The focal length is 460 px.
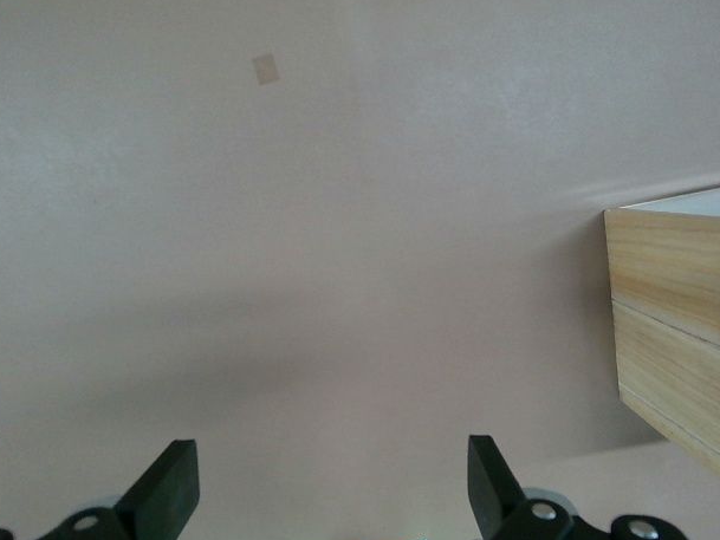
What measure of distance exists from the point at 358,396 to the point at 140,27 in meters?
0.50

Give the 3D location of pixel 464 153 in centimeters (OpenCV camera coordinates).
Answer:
(12.2, -13.7, 53.6)

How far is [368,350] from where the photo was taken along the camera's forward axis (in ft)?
1.90

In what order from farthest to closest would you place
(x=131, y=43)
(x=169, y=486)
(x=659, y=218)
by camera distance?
(x=131, y=43) > (x=659, y=218) > (x=169, y=486)

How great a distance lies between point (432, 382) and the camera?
1.928 ft

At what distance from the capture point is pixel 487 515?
5.10 inches

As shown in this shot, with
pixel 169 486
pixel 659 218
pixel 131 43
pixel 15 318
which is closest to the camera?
pixel 169 486

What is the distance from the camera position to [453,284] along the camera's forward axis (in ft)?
1.85

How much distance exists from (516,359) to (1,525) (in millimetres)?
716

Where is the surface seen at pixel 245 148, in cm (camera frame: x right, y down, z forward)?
(-13.2, -14.0, 52.9)

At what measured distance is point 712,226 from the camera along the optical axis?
386 millimetres

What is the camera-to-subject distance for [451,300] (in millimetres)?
568

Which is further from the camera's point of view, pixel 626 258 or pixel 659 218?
pixel 626 258

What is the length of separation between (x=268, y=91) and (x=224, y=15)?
0.301 feet

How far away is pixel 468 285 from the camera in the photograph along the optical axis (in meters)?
0.56

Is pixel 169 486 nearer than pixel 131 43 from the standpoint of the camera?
Yes

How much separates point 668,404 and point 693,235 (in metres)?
0.20

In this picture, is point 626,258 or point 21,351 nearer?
point 626,258

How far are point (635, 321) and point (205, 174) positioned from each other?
53.1 centimetres

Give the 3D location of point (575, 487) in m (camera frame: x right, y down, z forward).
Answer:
(0.296, 0.300, 0.621)

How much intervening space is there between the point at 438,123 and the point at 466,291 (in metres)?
0.20

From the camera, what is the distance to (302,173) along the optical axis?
1.759 ft

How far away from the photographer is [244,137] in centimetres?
52.7
